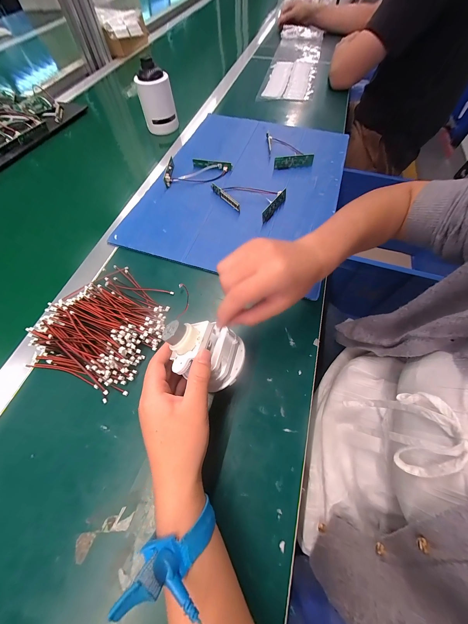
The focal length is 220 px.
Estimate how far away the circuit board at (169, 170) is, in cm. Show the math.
Edges: (170, 156), (168, 188)
Actual size ≈ 6.4 cm
Size in pixels = √((170 − 168)² + (188 − 156)²) = 32 px
Distance from the camera = focal length × actual size ÷ size in pixels = 220 × 6.4 ÷ 32 = 44.0 cm
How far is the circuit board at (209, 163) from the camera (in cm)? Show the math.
Edges: (192, 162), (232, 167)
Actual size ≈ 8.3 cm
Size in pixels = √((232 − 192)² + (167 − 162)²) = 40 px
Distance from the camera = focal length × actual size ÷ size in pixels = 220 × 8.3 ÷ 40 = 45.7 cm
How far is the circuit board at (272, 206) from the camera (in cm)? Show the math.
Edges: (286, 191), (262, 220)
Actual size ≈ 6.8 cm
Size in pixels = √((286 − 262)² + (220 − 191)²) = 38 px
Distance from the camera = focal length × actual size ÷ size in pixels = 220 × 6.8 ÷ 38 = 39.4 cm
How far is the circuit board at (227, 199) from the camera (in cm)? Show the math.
Edges: (211, 184), (239, 209)
Actual size ≈ 7.1 cm
Size in pixels = √((239 − 211)² + (209 − 184)²) = 38 px
Distance from the camera = focal length × actual size ÷ size in pixels = 220 × 7.1 ÷ 38 = 41.1 cm
